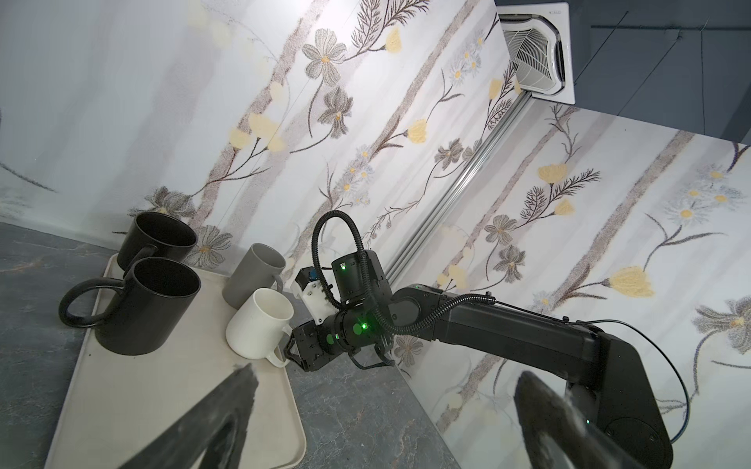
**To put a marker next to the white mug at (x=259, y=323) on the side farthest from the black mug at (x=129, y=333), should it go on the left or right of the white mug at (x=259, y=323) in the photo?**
right

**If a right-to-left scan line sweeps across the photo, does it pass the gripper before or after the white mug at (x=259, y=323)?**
before

